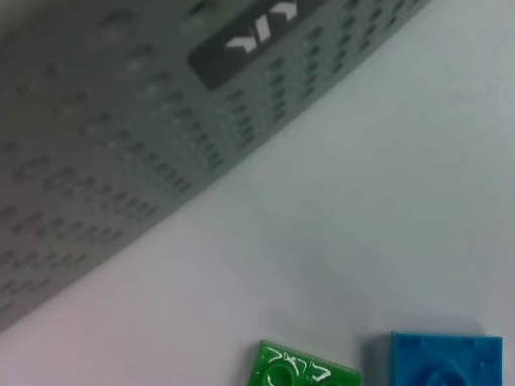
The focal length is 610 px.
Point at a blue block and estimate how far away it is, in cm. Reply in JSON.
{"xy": [443, 368], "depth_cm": 18.2}
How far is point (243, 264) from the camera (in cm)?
19.2
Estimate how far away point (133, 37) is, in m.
0.074
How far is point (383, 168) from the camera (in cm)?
19.9
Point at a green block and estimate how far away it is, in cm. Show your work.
Location: (304, 379)
Opposite edges: (251, 369), (351, 369)
Apparent size = 351 − 251 = 100 px
Real size ≈ 2.9 cm
Depth = focal length × real size / apparent size = 610 × 2.9 / 100 = 17.7 cm
